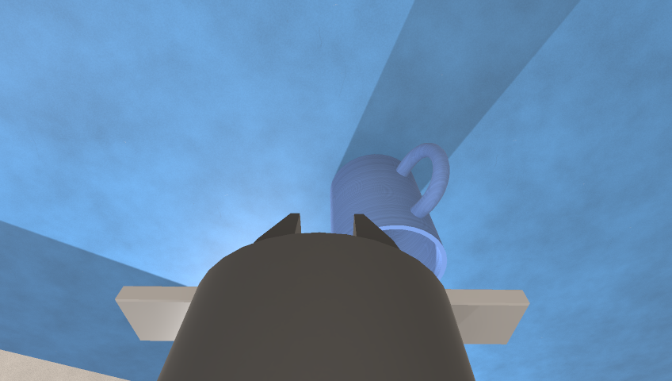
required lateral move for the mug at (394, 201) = right
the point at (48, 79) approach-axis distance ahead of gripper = 11 centimeters
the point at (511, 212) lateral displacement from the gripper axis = 17 centimeters right
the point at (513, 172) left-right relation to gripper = right
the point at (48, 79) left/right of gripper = left
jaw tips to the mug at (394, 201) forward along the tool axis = 5 centimeters
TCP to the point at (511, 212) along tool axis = 12 centimeters
